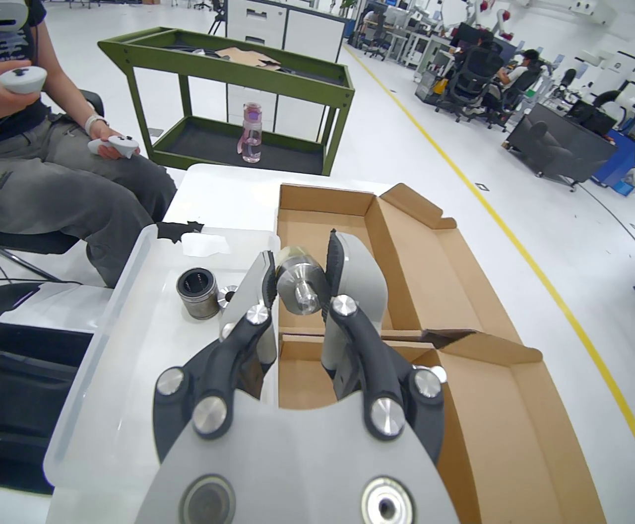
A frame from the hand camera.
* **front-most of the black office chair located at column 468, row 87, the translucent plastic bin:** translucent plastic bin
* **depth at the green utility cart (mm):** 1014
